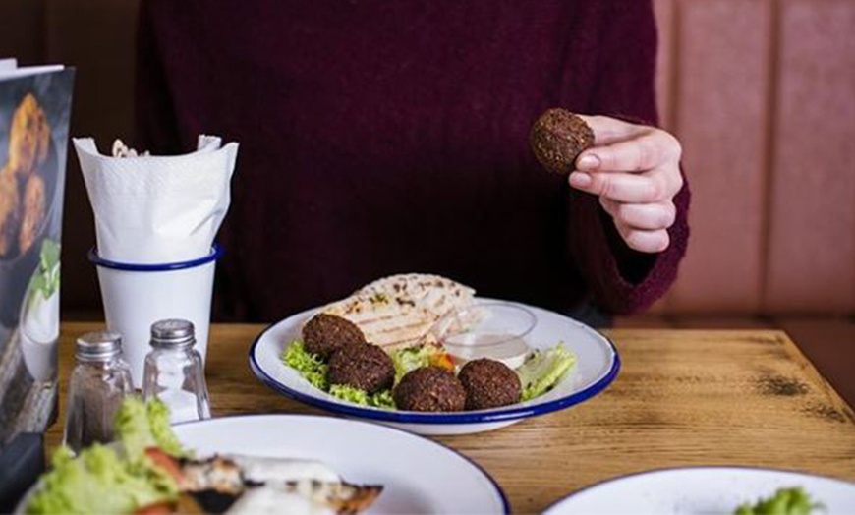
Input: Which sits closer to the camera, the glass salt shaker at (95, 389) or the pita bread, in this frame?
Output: the glass salt shaker
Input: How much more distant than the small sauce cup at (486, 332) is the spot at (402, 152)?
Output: 0.30m
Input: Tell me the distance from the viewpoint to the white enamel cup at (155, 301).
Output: 1.26m
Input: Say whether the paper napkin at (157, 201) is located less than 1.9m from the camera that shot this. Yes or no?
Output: yes
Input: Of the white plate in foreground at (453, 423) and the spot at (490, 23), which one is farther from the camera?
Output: the spot at (490, 23)
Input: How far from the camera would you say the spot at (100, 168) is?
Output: 1.24m
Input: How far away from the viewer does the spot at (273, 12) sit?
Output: 1.71m
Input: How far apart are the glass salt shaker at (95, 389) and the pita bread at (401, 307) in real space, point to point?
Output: 0.31m
